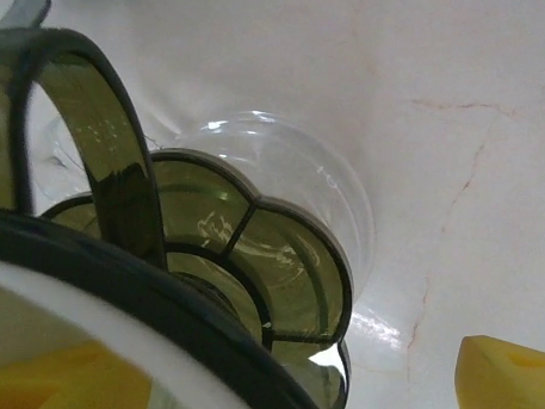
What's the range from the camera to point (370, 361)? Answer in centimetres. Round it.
23 centimetres
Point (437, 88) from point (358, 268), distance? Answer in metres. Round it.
0.09 metres
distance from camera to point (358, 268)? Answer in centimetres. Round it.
22 centimetres
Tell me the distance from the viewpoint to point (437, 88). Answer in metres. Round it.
0.20 metres
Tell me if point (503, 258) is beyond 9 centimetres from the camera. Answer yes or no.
yes
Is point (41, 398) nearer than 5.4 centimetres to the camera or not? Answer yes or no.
no
